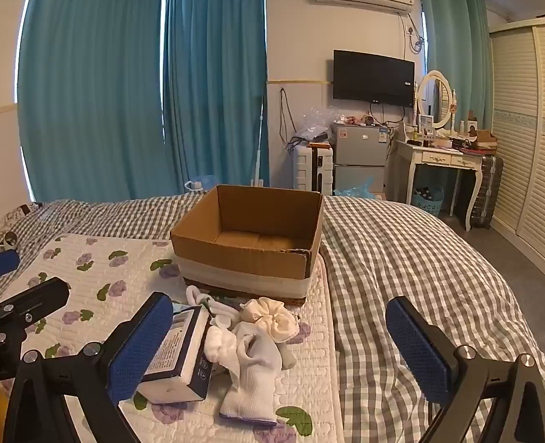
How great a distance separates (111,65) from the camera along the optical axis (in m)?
1.196

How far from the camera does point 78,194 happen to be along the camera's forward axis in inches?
44.61

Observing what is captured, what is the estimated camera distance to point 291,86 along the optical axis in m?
1.929

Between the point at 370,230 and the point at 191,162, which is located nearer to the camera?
the point at 370,230

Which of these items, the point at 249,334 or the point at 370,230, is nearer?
the point at 249,334

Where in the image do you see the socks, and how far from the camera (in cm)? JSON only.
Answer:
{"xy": [252, 375], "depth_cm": 24.0}

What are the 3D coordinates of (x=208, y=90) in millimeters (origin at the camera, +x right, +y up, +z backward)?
(-571, 1157, -2015)

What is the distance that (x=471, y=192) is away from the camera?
174.5 centimetres

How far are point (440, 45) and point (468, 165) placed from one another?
3.711ft

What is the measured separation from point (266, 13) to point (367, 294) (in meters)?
2.314

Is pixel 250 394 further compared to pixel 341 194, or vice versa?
pixel 341 194

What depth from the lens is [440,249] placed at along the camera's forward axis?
0.430 m

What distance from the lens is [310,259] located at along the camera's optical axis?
1.095 ft

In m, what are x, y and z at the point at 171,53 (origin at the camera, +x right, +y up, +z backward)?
(-0.925, 1.514, -1.818)

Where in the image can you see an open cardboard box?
(252,242)

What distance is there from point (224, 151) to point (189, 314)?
2.126m

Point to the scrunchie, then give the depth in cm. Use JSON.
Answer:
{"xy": [274, 316], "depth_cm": 32.6}

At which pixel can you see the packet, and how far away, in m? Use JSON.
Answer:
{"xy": [181, 358], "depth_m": 0.220}

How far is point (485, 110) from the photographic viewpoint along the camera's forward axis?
165.8 cm

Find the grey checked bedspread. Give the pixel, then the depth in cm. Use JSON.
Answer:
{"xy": [426, 267], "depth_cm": 39.4}

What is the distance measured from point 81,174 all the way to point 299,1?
212.9 cm

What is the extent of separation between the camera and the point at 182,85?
1983 mm
